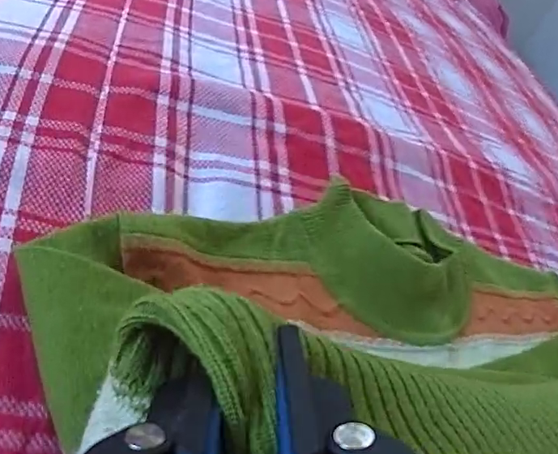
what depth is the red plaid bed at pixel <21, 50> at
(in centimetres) 28.7
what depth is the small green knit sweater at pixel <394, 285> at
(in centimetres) 27.7
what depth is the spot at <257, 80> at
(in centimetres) 39.3
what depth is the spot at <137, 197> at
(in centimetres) 26.1
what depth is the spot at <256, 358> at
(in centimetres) 10.4
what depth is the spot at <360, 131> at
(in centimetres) 38.6
